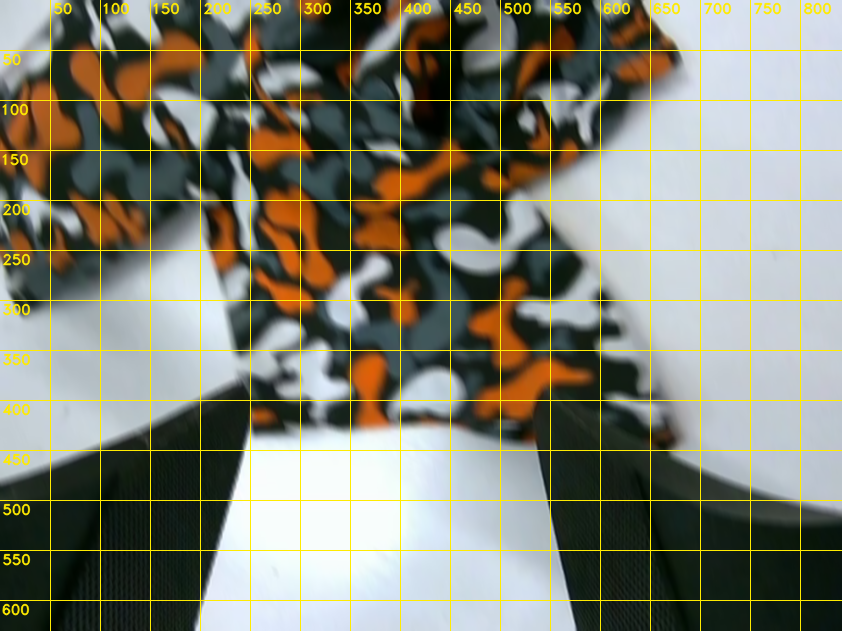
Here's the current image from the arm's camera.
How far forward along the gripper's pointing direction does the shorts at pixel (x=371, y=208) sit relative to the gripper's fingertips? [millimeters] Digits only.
164

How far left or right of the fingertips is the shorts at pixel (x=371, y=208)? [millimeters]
17 to the left

